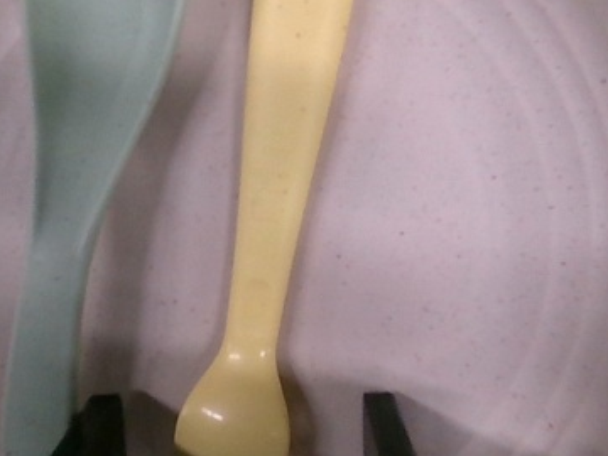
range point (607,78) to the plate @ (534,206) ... 3.2 cm
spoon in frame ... Yep
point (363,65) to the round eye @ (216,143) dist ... Not found
